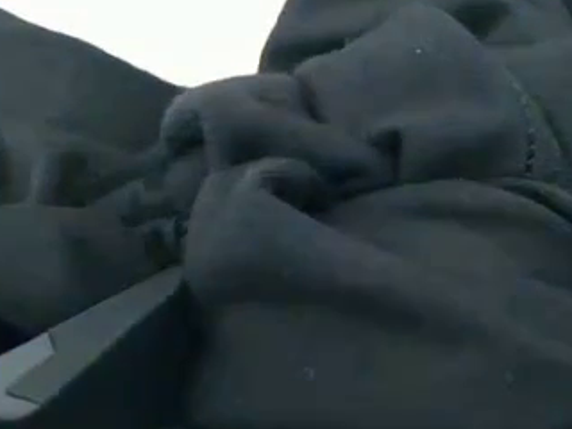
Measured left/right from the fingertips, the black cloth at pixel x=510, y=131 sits 15 millimeters to the right.
